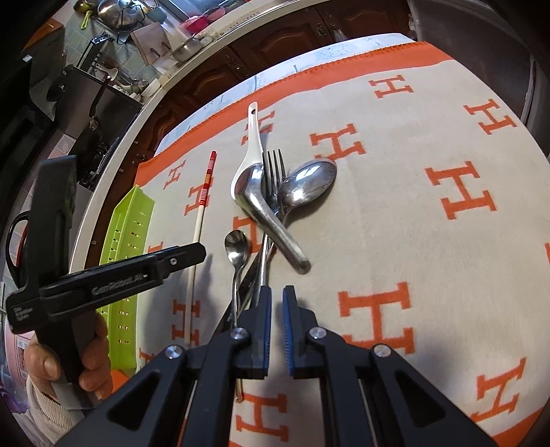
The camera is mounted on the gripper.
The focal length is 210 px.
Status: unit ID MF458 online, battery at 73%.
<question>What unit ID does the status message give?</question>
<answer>MF458</answer>
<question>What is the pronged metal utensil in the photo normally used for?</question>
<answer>It is normally used for spearing and lifting food while eating.</answer>
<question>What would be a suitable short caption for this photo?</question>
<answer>A hand-held gripper hovers over a pile of utensils on a kitchen table.</answer>
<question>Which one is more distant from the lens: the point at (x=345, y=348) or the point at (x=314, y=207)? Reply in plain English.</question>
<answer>My answer is the point at (x=314, y=207).</answer>
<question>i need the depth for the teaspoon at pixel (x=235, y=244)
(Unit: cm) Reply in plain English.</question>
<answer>It's about 17.4 cm away.</answer>
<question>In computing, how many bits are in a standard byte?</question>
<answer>Eight bits</answer>
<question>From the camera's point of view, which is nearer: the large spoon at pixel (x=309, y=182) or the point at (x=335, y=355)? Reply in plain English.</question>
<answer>The nearer one is the point at (x=335, y=355).</answer>
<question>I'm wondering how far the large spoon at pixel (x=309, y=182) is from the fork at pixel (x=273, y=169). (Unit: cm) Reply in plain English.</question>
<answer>Close to 3.9 cm.</answer>
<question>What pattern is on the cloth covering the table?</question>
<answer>It has orange H-like shapes scattered over a cream background.</answer>
